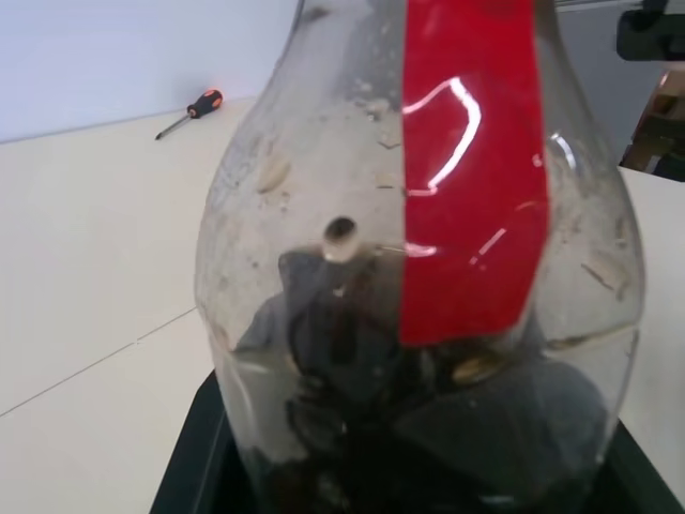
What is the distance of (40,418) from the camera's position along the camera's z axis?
200 millimetres

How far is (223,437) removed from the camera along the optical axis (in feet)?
0.213

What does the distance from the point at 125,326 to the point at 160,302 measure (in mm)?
27

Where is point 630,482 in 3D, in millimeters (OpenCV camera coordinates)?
(44, 35, 64)

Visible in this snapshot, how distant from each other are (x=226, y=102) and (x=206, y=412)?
682 mm

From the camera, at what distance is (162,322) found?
0.855ft

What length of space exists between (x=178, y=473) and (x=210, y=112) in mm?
645

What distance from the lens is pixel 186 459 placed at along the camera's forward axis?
0.200 ft

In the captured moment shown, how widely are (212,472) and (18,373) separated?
22.3 cm

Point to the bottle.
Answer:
(429, 269)

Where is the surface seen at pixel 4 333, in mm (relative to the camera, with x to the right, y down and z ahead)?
(-196, 44, 239)

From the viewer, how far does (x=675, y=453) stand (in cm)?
21.0

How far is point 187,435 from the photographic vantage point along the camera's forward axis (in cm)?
6.5

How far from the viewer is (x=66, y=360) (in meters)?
0.229

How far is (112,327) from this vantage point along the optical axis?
0.832ft
